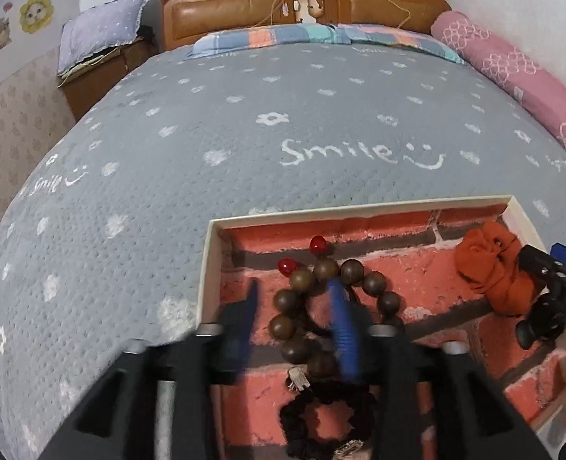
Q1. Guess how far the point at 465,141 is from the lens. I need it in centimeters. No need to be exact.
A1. About 33 centimeters.

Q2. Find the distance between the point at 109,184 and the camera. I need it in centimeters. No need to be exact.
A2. About 31 centimeters.

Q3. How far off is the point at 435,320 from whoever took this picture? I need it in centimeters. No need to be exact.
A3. About 16 centimeters.

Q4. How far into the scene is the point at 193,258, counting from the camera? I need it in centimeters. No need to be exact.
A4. About 22 centimeters.

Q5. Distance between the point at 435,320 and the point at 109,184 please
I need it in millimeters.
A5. About 440 millimeters.

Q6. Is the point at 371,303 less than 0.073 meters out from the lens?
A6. No.

